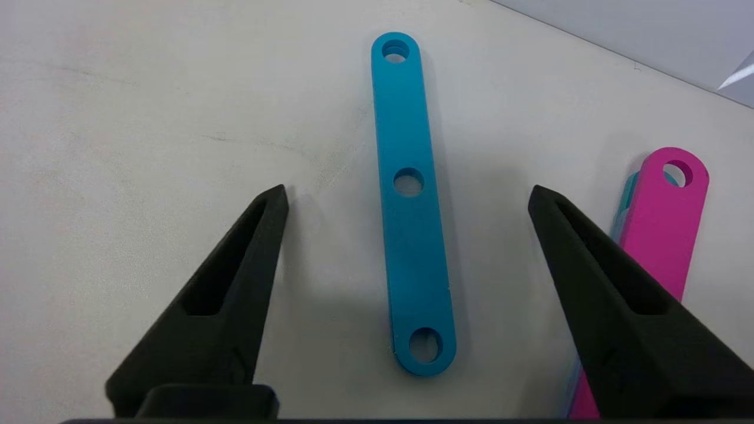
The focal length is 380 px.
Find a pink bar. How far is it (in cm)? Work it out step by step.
Location: (659, 235)
Endpoints: (628, 212), (697, 228)
Span in the image = sqrt((697 - 628)**2 + (228 - 212)**2) = 71 px
True span ~ 2.1 cm
Depth = focal length * true span / span in the image = 380 * 2.1 / 71 = 11.2 cm
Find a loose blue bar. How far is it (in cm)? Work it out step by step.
Location: (413, 235)
Endpoints: (395, 32), (427, 376)
Span in the image = sqrt((427 - 395)**2 + (376 - 32)**2) = 345 px
True span ~ 11.6 cm
Depth = focal length * true span / span in the image = 380 * 11.6 / 345 = 12.8 cm
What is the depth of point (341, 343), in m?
0.12
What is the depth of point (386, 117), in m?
0.13
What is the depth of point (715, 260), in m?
0.13
